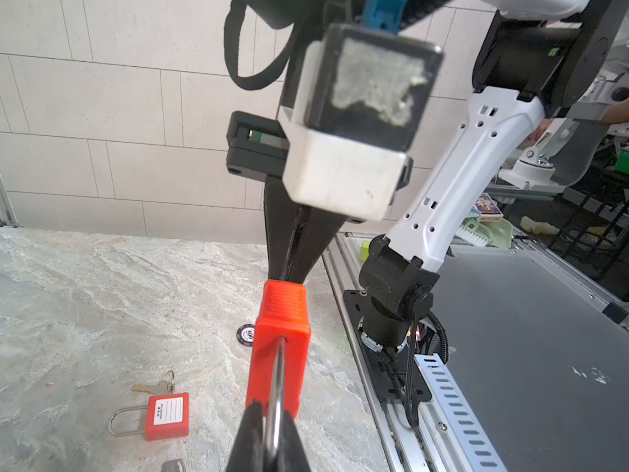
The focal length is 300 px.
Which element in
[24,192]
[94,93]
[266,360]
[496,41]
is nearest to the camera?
[266,360]

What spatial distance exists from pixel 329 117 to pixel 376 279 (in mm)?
351

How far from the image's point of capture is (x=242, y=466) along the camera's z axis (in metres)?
0.06

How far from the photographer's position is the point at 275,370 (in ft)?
0.31

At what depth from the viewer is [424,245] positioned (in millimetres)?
388

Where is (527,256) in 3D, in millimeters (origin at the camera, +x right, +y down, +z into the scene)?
(497, 48, 831)

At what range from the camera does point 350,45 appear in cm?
8.3

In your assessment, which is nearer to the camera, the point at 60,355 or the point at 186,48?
the point at 60,355

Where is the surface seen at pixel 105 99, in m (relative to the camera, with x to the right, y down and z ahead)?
(-0.410, -0.250, 0.533)

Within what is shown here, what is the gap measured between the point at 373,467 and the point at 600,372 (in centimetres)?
41.6

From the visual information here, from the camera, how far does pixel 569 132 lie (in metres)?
1.24

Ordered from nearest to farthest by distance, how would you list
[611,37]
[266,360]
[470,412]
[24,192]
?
[266,360] → [611,37] → [470,412] → [24,192]

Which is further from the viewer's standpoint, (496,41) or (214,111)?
(214,111)

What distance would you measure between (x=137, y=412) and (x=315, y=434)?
21.2 centimetres

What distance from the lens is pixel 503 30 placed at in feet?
1.19

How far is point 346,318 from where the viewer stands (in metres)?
0.52

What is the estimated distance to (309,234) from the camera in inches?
6.58

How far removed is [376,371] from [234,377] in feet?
0.64

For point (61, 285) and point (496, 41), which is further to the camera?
point (61, 285)

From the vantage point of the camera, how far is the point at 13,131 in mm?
516

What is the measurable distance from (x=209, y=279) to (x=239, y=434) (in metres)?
0.50

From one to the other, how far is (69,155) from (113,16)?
0.27m

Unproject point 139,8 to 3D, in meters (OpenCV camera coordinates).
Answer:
(-0.305, -0.368, 0.487)
